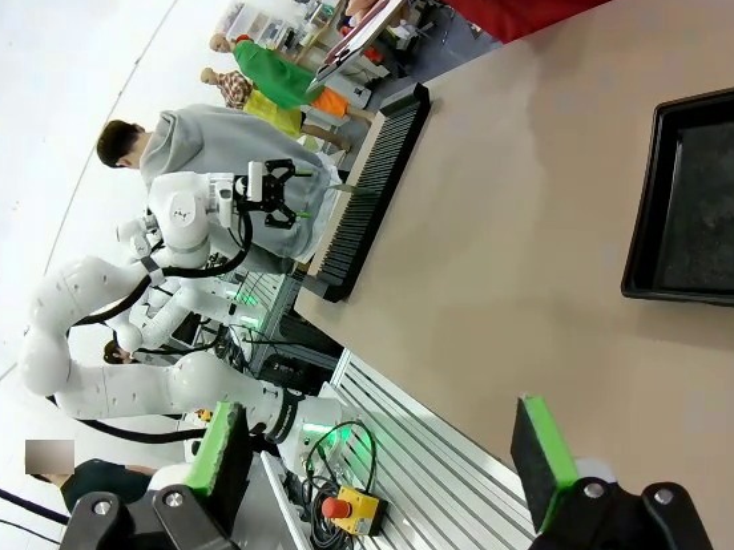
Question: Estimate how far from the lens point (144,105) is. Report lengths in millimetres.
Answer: roughly 4295 millimetres

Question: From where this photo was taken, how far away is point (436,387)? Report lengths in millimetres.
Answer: roughly 574 millimetres

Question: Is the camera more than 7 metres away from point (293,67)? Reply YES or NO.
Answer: NO

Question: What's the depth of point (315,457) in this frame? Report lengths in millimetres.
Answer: roughly 1014 millimetres

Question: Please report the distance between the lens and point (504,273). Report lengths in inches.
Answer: roughly 21.4 inches

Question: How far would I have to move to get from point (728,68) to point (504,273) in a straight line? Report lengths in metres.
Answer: roughly 0.340 metres

